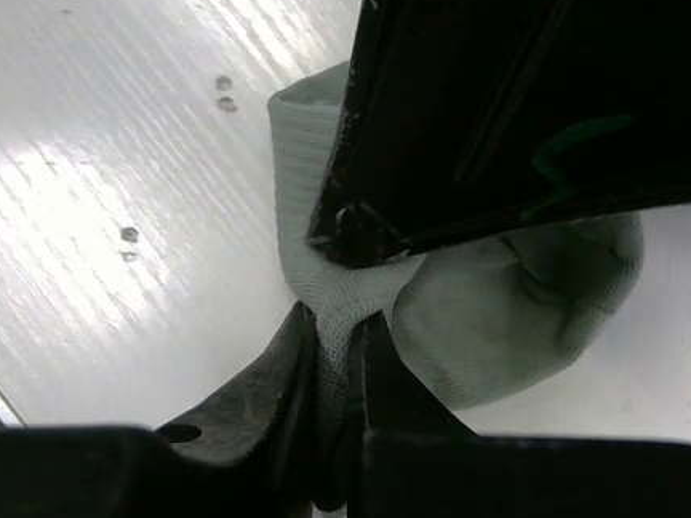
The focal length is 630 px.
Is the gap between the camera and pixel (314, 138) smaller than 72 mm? No
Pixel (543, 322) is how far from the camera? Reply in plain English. The depth is 157 mm.
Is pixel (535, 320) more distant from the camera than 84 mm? Yes
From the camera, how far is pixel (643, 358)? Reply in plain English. Roughly 165 mm from the viewpoint.
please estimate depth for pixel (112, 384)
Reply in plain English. Somewhere near 150 mm.
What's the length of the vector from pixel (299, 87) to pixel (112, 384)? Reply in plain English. Best guess: 84 mm.
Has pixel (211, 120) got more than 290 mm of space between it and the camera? No
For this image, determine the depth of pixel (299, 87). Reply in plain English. The depth is 152 mm.
